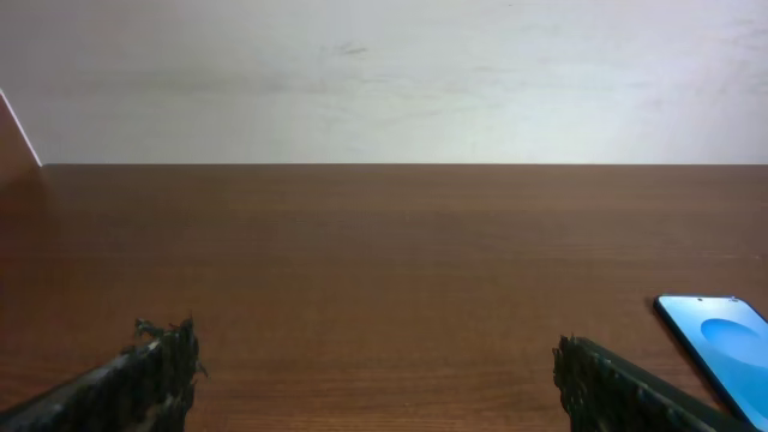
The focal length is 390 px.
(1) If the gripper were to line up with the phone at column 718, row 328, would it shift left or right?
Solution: right
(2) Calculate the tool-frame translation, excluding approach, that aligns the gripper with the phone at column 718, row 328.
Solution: 27.2 cm to the right and 14.8 cm down
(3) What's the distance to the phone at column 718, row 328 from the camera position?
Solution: 31.4 cm
